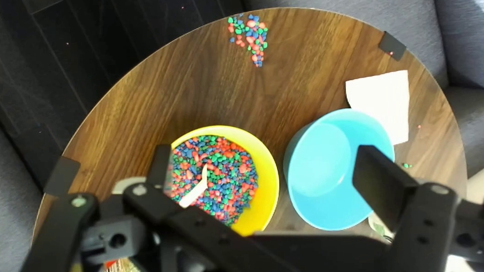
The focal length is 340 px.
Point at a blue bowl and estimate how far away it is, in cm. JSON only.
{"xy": [326, 170], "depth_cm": 53.4}
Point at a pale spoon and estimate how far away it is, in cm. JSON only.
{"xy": [195, 192], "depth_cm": 41.4}
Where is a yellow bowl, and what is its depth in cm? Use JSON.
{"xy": [265, 193], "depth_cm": 45.6}
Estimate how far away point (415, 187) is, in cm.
12.4
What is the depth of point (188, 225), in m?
0.090
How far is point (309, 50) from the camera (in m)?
0.497
